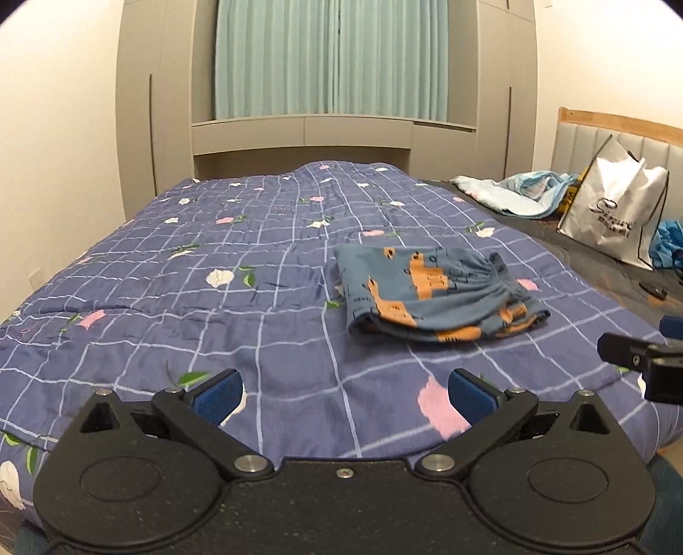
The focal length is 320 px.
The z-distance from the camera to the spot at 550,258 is 48 cm.
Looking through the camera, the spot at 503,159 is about 196 cm away.
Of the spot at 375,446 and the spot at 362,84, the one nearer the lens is the spot at 375,446.
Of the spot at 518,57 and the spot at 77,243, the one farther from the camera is the spot at 518,57.
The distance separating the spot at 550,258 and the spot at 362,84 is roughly 214 cm.
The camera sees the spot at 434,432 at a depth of 19 cm.
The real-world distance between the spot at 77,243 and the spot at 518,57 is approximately 305 cm.
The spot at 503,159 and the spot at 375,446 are 236 cm apart.
